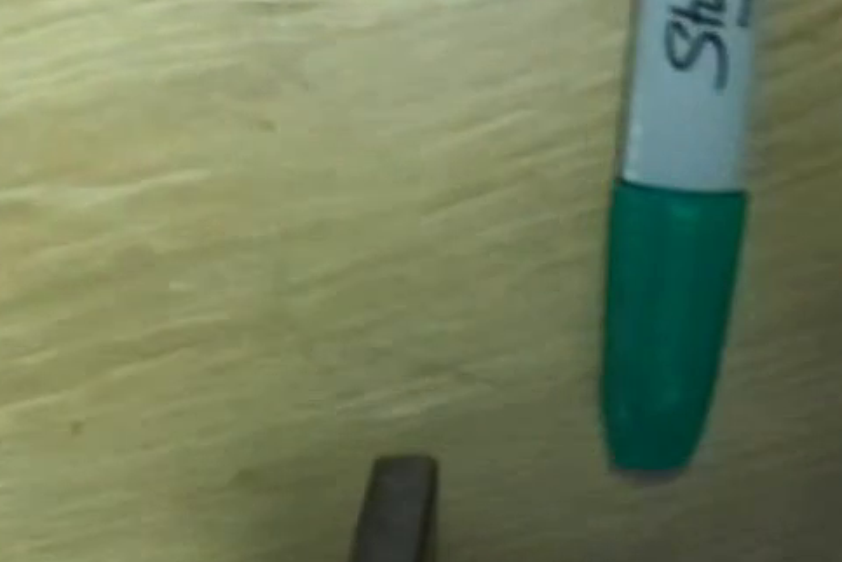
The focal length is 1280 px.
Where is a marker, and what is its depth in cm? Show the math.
Pixel: (692, 110)
Edge pixels: (623, 109), (748, 122)
Apparent size = sqrt((748 - 623)^2 + (122 - 109)^2) = 126 px
Actual size ≈ 2.0 cm
Depth = focal length * actual size / apparent size = 1280 * 2.0 / 126 = 20.3 cm
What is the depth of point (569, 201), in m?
0.223
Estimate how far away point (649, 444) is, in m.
0.230
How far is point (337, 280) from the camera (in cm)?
22.4
